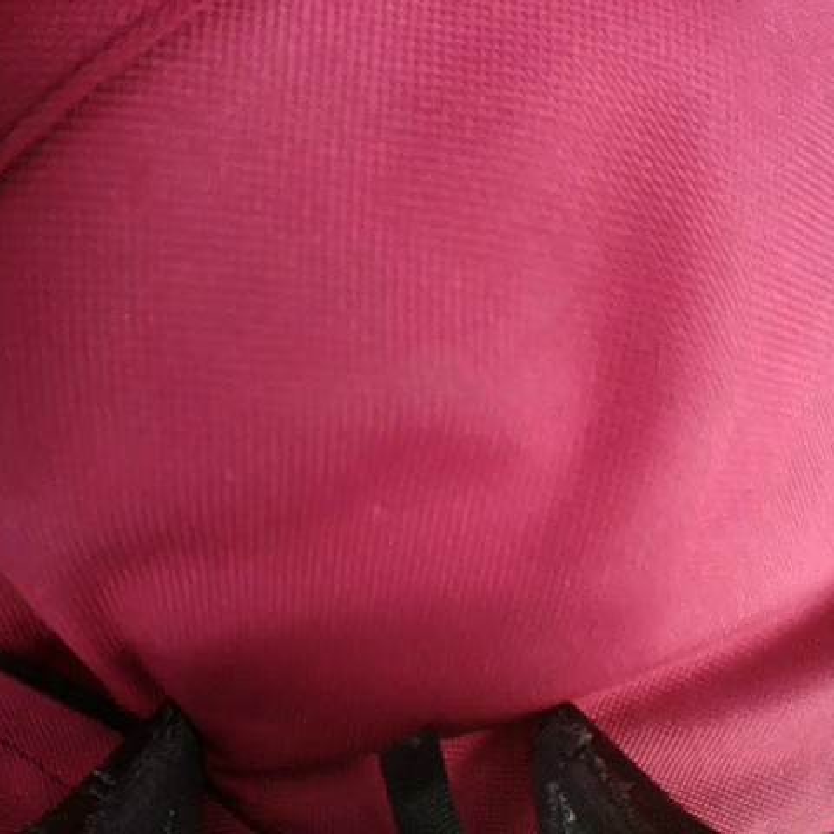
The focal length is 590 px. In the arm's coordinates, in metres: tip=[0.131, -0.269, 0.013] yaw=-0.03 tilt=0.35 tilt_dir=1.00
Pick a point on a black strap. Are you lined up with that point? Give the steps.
Black strap: at (419, 781)
Where the gripper would land: (368, 738)
Gap right in the picture ≈ 0.008 m
Gap up in the picture ≈ -0.007 m
Picture right, in the arm's axes = (cos(yaw), sin(yaw)) = (cos(-0.03), sin(-0.03)) = (1.000, -0.030)
Picture up, in the arm's axes = (-sin(yaw), cos(yaw)) = (0.030, 1.000)
Move = gap right × picture right + gap up × picture up = 0.008 × (1.000, -0.030) + (-0.007) × (0.030, 1.000) = (0.008, -0.007) m
New position = tip + move = (0.131, -0.269) + (0.008, -0.007) = (0.139, -0.276) m
Distance to move = √(0.008² + (-0.007)²) = 0.011 m
Lined up (within 0.02 m)? 0.011 < 0.02, so yes
